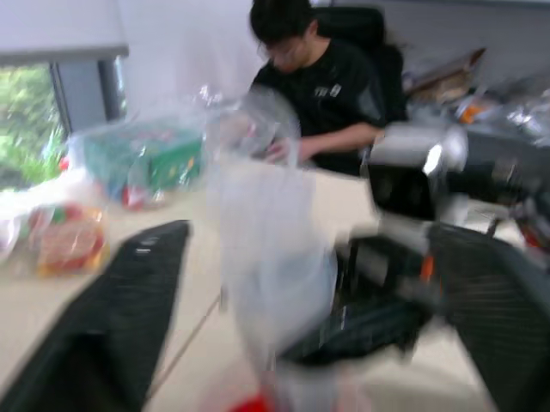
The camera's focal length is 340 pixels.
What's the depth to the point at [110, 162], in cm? Around 48.2 centimeters.
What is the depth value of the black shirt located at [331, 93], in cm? Approximately 103.2 centimeters.
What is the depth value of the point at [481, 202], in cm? Maybe 15.0 centimeters.
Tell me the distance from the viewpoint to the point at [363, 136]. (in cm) Looks like 106.5 centimeters.
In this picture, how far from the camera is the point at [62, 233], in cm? Somewhere near 38.0 centimeters.
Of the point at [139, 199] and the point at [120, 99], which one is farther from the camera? The more distant is the point at [120, 99].
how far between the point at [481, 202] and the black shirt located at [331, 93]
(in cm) Roughly 95.1 centimeters in a straight line.
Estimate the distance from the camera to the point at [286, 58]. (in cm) 97.6 centimeters.
